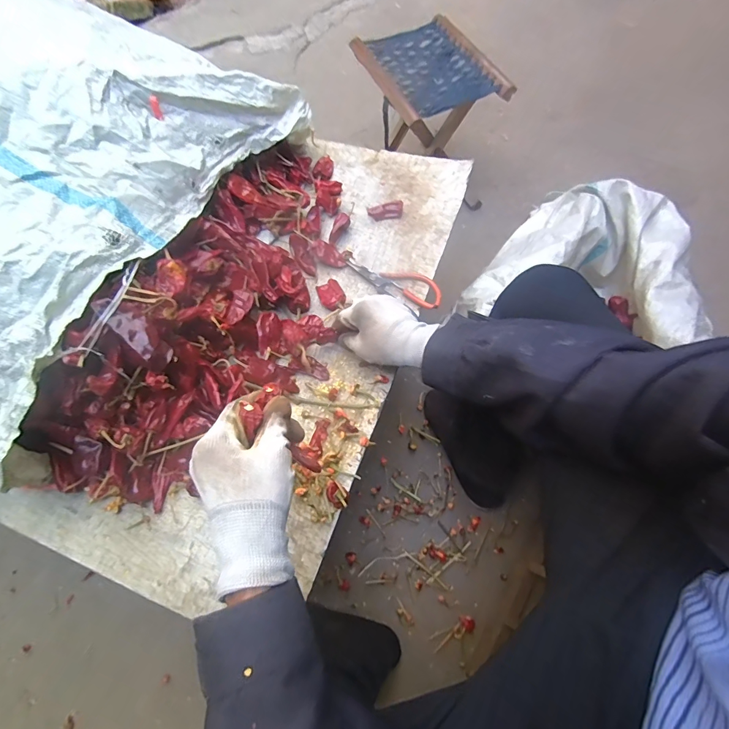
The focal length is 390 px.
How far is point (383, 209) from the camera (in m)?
0.656
